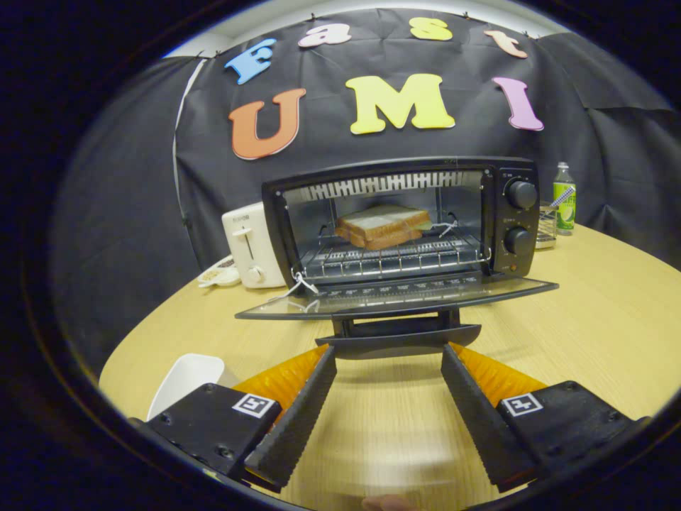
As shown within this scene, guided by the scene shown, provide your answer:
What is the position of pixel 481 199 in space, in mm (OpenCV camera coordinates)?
(157, -76, 217)

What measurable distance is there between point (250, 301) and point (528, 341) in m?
0.41

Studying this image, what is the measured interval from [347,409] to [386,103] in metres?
0.86

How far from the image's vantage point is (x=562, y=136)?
44.7 centimetres

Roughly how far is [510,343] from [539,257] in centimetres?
24.3

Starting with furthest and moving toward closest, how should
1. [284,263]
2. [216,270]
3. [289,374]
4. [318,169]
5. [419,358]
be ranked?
[216,270]
[284,263]
[318,169]
[419,358]
[289,374]

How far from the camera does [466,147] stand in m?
0.59

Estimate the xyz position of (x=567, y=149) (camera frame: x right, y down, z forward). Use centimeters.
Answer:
(87.4, -52.8, 46.2)

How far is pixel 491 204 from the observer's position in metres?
0.21

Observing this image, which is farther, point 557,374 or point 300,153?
point 300,153

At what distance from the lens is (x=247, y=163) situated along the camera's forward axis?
2.364 ft

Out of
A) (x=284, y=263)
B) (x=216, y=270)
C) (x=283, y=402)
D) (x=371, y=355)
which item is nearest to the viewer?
(x=283, y=402)

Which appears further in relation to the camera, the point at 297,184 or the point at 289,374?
the point at 297,184

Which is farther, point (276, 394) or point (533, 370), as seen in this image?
point (533, 370)

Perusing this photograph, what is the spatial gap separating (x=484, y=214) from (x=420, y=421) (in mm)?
249

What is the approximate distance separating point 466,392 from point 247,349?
0.25 m

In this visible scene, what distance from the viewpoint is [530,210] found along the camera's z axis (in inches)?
7.62

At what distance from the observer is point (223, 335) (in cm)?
28.2

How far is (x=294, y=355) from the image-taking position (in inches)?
8.79

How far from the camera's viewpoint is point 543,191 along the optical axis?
0.57m

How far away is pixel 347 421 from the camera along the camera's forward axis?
132mm

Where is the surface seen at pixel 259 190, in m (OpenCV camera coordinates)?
(-0.299, -0.257, 0.746)

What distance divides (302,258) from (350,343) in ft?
0.66
